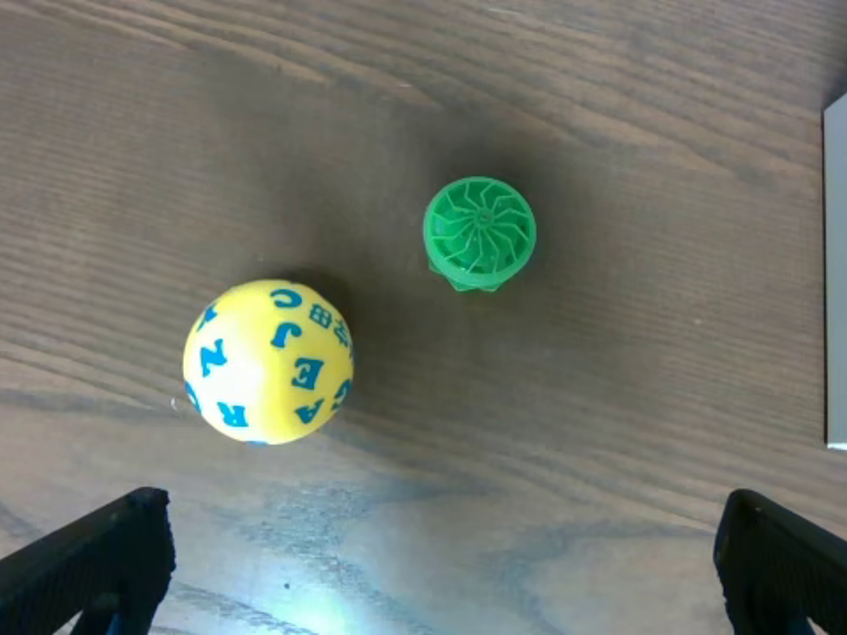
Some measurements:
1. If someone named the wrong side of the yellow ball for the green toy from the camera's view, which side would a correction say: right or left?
Right.
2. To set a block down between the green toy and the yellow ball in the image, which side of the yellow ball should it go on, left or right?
Right.
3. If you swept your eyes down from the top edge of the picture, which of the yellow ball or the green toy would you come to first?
The green toy.
